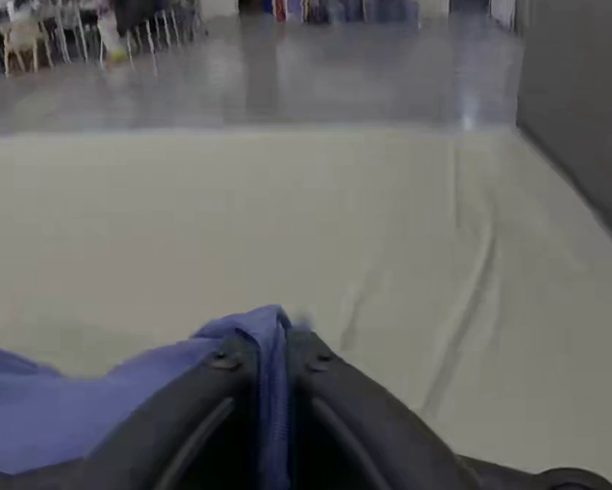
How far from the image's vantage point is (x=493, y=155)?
3.403ft

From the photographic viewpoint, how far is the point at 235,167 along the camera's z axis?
101.7cm

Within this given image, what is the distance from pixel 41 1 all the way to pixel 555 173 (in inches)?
232.36

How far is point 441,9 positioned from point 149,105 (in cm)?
551.0

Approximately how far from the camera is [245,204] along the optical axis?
88.6 cm

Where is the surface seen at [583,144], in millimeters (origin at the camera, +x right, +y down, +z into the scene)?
(662, -204, 823)

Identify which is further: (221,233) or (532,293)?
(221,233)

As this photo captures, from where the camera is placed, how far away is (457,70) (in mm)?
3623

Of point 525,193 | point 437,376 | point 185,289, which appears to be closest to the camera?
point 437,376

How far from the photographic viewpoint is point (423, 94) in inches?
120.52

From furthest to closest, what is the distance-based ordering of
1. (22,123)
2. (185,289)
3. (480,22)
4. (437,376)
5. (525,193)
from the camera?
(480,22), (22,123), (525,193), (185,289), (437,376)

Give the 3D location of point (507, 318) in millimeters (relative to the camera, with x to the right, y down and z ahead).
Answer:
(321, 127, 616)

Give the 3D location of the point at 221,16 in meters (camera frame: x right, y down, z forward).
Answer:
(-1.429, -3.875, 6.199)

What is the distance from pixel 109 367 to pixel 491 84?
147.37 inches

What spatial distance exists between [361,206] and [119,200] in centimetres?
56.0

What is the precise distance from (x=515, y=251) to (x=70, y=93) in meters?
3.963

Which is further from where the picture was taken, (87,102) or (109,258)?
(87,102)

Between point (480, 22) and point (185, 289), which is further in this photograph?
point (480, 22)

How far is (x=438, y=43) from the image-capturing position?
4550 mm

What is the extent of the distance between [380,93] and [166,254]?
2.761 m

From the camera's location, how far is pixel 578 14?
28.64 inches

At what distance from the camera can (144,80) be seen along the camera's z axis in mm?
3518

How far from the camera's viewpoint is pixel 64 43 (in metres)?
4.321
